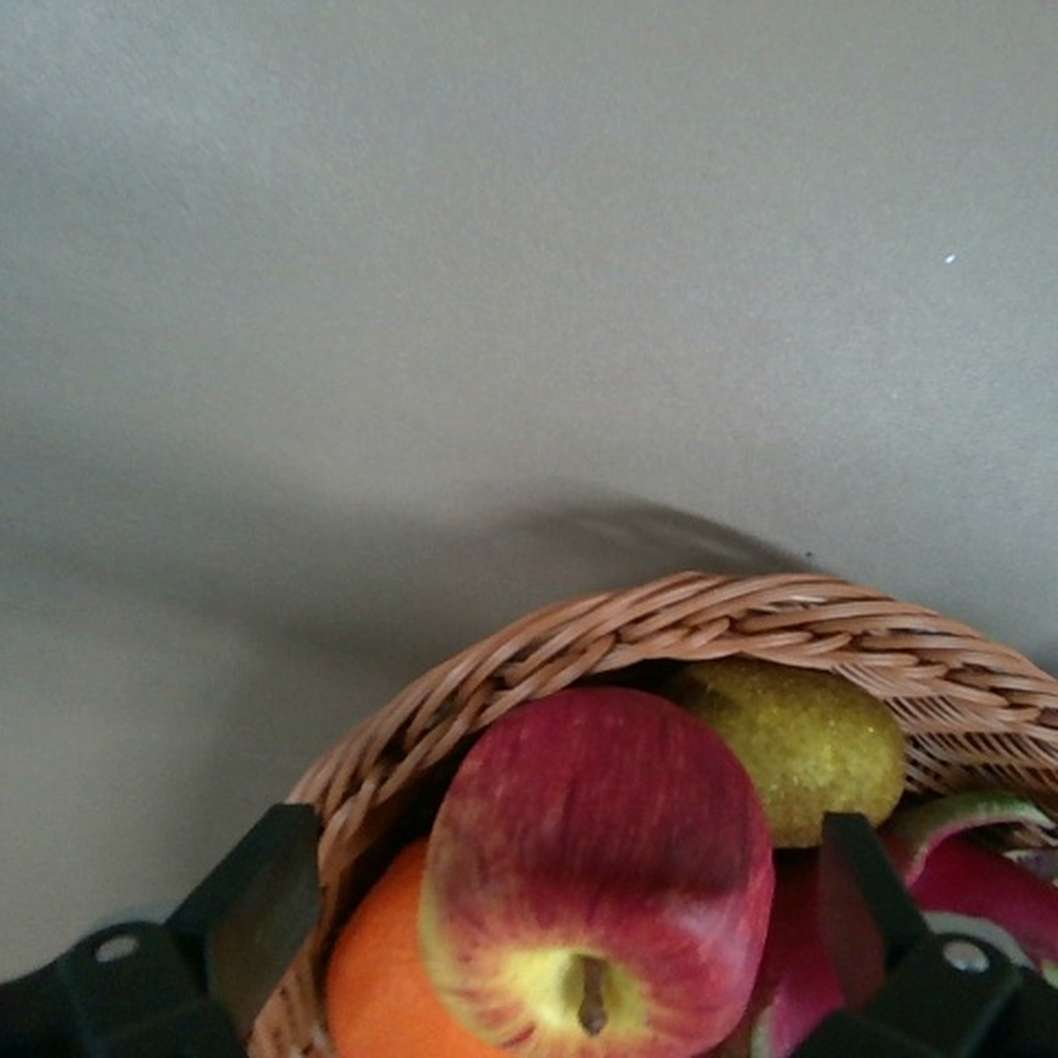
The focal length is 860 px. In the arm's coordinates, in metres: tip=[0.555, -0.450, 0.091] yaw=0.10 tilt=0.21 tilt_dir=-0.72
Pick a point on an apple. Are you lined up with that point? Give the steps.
Apple: pixel (600, 880)
Spot straight below the gripper: (570, 861)
Gap right in the image: about 0.004 m
Gap up in the image: about 0.009 m (measured in the arm's xy plane; from this camera angle, the point appears below the landing spot)
Image right, in the arm's axes = (cos(yaw), sin(yaw)) = (cos(0.10), sin(0.10)) = (0.995, 0.100)
Image up, in the arm's axes = (-sin(yaw), cos(yaw)) = (-0.100, 0.995)
Move = gap right * image right + gap up * image up = 0.004 * (0.995, 0.100) + 0.009 * (-0.100, 0.995) = (0.003, 0.009) m
Target = tip + move = (0.555, -0.450) + (0.003, 0.009) = (0.558, -0.441) m
Distance to move = sqrt(0.003^2 + 0.009^2) = 0.009 m
Lined up (within 0.02 m)? 0.009 < 0.02, so yes
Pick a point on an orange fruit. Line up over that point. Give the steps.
Orange fruit: pixel (384, 1008)
Spot straight below the gripper: (570, 861)
Gap right in the image: about -0.042 m
Gap up in the image: about -0.047 m
Image right, in the arm's axes = (cos(yaw), sin(yaw)) = (cos(0.10), sin(0.10)) = (0.995, 0.100)
Image up, in the arm's axes = (-sin(yaw), cos(yaw)) = (-0.100, 0.995)
Move = gap right * image right + gap up * image up = -0.042 * (0.995, 0.100) + (-0.047) * (-0.100, 0.995) = (-0.037, -0.051) m
Target = tip + move = (0.555, -0.450) + (-0.037, -0.051) = (0.518, -0.501) m
Distance to move = sqrt((-0.037)^2 + (-0.051)^2) = 0.063 m
Lined up already (within 0.02 m)? 0.063 >= 0.02, so no
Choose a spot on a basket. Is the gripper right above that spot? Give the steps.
Basket: pixel (986, 717)
Spot straight below the gripper: (570, 861)
Gap right in the image: about 0.110 m
Gap up in the image: about 0.002 m
Image right, in the arm's axes = (cos(yaw), sin(yaw)) = (cos(0.10), sin(0.10)) = (0.995, 0.100)
Image up, in the arm's axes = (-sin(yaw), cos(yaw)) = (-0.100, 0.995)
Move = gap right * image right + gap up * image up = 0.110 * (0.995, 0.100) + 0.002 * (-0.100, 0.995) = (0.109, 0.013) m
Target = tip + move = (0.555, -0.450) + (0.109, 0.013) = (0.664, -0.437) m
Distance to move = sqrt(0.109^2 + 0.013^2) = 0.110 m
Lined up (within 0.02 m)? 0.110 >= 0.02, so no
